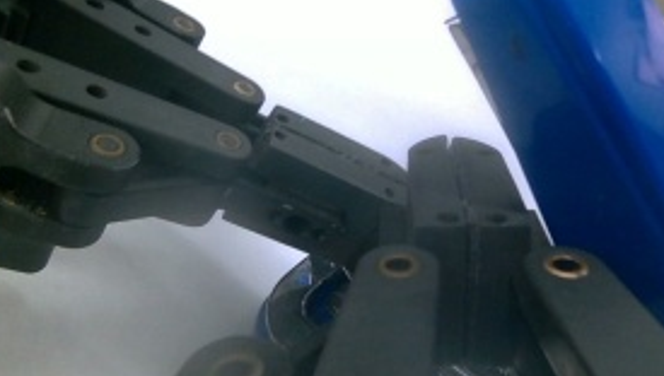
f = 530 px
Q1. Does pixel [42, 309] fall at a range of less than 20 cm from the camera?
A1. Yes

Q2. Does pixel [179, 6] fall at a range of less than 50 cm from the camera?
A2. Yes

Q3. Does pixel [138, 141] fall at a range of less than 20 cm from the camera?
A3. Yes

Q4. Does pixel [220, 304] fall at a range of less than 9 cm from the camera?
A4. No

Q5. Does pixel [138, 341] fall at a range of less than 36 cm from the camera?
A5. Yes

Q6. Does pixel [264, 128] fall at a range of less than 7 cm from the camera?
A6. No

